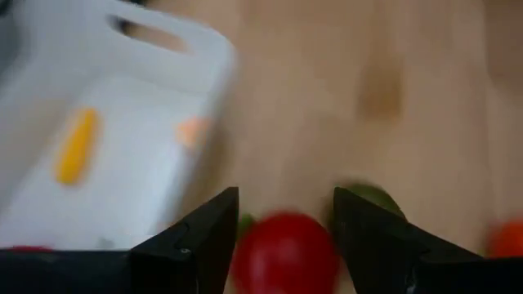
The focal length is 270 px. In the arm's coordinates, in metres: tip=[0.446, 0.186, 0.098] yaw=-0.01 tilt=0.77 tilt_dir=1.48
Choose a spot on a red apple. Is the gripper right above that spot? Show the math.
Red apple: pixel (285, 255)
Where the gripper would land: (273, 219)
Error right in the picture ≈ 0.005 m
Error up in the picture ≈ -0.021 m
Picture right, in the arm's axes = (cos(yaw), sin(yaw)) = (cos(-0.01), sin(-0.01)) = (1.000, -0.010)
Picture up, in the arm's axes = (-sin(yaw), cos(yaw)) = (0.010, 1.000)
Move = error right * picture right + error up * picture up = 0.005 * (1.000, -0.010) + (-0.021) * (0.010, 1.000) = (0.005, -0.021) m
Target = tip + move = (0.446, 0.186) + (0.005, -0.021) = (0.451, 0.165) m
Distance to move = sqrt(0.005^2 + (-0.021)^2) = 0.022 m
Lined up (within 0.02 m)? 0.022 >= 0.02, so no
